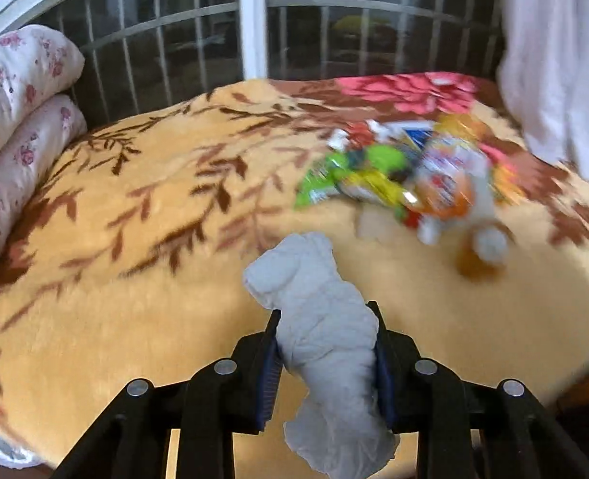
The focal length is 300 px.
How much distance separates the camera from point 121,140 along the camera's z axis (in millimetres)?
478

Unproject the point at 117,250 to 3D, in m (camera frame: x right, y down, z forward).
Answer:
(-0.197, 0.011, 0.286)

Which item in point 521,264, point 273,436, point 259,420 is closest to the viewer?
point 259,420

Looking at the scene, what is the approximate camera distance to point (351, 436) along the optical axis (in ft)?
0.222

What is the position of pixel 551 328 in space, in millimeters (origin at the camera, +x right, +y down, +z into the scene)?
(201, 71, 159)

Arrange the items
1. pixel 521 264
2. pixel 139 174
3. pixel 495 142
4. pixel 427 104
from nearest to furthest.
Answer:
pixel 521 264 → pixel 139 174 → pixel 495 142 → pixel 427 104

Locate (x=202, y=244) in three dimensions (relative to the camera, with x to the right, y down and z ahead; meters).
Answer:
(-0.092, 0.005, 0.285)

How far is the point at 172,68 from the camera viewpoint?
2.152 ft

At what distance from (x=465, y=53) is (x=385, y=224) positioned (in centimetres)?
80.8

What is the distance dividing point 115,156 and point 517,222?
611mm

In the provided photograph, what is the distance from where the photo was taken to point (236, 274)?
0.804 ft

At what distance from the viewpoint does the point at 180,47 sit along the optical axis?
61.9 cm

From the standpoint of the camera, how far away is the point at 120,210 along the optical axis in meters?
0.326

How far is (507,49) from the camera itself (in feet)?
1.309

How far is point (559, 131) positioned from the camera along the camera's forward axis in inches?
14.61

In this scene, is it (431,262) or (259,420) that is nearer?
(259,420)

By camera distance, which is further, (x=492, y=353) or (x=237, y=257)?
(x=237, y=257)

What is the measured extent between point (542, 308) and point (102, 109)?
1.040 m

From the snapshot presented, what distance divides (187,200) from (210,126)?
8.63 inches

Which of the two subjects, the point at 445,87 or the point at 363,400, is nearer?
the point at 363,400

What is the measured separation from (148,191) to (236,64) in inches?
20.51

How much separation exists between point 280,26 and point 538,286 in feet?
2.527

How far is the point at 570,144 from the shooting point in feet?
1.324
